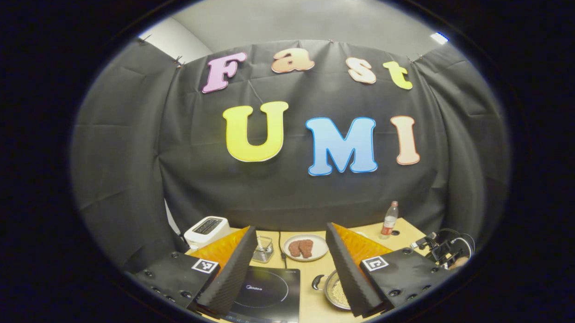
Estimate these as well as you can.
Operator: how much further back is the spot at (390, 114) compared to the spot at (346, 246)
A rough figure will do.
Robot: 58 centimeters
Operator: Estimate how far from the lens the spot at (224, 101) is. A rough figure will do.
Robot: 73 centimeters
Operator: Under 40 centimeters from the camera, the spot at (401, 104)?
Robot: no
